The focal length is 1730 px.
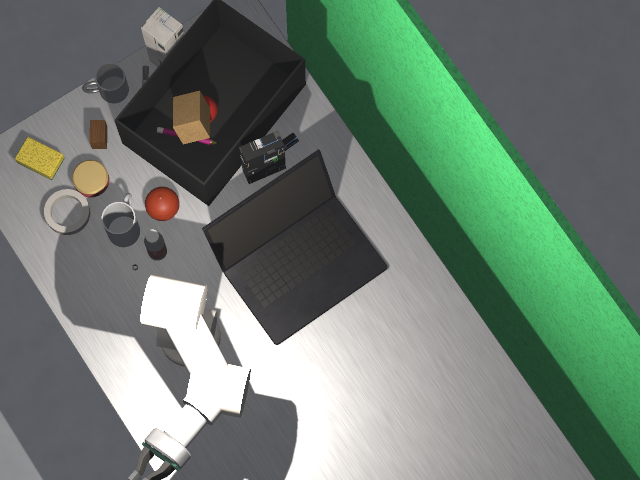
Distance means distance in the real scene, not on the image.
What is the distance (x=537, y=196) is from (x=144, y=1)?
2015 millimetres

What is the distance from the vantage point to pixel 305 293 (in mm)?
4014

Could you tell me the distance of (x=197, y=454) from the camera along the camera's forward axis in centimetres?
392.8

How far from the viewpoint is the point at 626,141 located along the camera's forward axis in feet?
16.475

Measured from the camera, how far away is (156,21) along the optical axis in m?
3.971

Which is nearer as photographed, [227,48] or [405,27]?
[405,27]

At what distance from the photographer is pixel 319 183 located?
3.998 metres

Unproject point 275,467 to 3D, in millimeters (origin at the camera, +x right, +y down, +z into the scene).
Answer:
(-101, 514, 3920)

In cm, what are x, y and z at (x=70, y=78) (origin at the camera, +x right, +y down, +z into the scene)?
(-72.9, -47.2, 507.0)

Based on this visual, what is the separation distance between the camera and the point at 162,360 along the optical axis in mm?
3984

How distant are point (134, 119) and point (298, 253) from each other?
498 millimetres

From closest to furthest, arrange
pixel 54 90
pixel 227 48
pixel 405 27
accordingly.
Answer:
pixel 405 27
pixel 227 48
pixel 54 90

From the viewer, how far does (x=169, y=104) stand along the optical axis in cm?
414.4

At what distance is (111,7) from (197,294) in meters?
1.807

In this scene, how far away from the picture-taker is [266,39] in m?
4.045

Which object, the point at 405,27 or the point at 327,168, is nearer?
the point at 405,27

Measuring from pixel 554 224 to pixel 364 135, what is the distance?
3.927 feet
